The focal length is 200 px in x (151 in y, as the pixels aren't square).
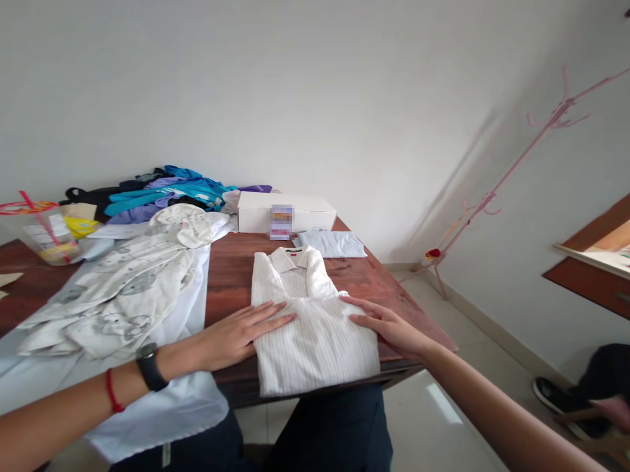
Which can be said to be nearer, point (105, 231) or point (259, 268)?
point (259, 268)

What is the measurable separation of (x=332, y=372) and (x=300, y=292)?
196 mm

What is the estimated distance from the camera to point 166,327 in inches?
13.21

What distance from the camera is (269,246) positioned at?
2.112 feet

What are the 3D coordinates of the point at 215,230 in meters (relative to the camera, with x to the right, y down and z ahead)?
(-0.322, -0.021, 0.638)

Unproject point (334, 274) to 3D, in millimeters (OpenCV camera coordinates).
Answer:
(53, 141, 573)

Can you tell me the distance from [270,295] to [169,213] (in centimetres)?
46.7

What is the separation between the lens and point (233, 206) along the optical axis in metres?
0.76

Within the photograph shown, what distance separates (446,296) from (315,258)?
155.5 centimetres

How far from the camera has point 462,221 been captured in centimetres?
130.3

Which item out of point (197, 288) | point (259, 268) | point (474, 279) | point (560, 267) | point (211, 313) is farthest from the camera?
point (474, 279)

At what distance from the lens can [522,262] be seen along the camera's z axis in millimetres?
1209

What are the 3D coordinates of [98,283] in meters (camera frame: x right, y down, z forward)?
(-0.416, 0.121, 0.370)

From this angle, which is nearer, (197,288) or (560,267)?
(197,288)

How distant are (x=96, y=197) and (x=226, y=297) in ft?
2.24

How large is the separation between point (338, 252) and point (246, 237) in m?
0.32

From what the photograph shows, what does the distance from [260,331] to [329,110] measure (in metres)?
1.27

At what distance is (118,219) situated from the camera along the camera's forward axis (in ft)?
2.05

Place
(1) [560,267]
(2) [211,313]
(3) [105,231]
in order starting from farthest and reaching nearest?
(1) [560,267], (3) [105,231], (2) [211,313]

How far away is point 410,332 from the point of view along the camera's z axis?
321 mm

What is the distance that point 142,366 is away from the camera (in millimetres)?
240

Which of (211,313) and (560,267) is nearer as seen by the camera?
(211,313)

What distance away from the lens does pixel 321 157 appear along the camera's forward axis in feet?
3.76
